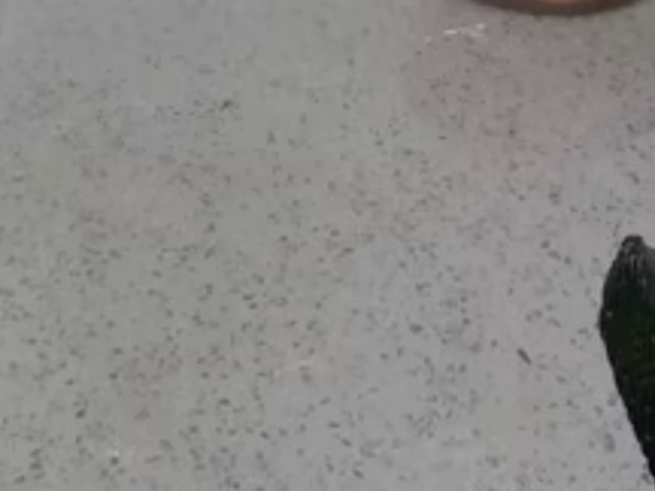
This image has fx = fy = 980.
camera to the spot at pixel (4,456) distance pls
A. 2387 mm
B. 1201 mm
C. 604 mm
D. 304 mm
D.
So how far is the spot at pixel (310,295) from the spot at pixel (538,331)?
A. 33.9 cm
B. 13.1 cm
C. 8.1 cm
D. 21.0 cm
C.
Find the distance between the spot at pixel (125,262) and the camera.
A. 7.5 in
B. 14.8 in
B.
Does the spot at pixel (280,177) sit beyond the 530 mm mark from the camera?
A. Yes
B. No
B.
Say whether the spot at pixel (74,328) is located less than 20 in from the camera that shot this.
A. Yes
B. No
A.
